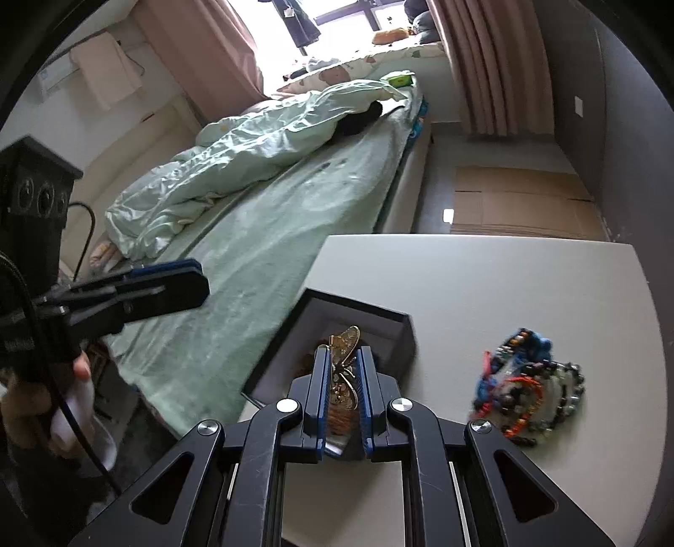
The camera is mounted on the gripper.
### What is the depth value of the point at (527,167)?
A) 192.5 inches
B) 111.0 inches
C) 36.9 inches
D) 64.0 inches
C

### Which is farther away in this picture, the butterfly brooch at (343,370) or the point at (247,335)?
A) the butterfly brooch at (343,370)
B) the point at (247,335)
B

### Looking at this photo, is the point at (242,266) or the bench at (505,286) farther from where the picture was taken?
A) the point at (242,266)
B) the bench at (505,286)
A

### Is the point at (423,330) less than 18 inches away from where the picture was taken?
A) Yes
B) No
A

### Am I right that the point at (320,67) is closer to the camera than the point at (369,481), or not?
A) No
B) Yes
A

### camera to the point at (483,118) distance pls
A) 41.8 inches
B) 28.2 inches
A

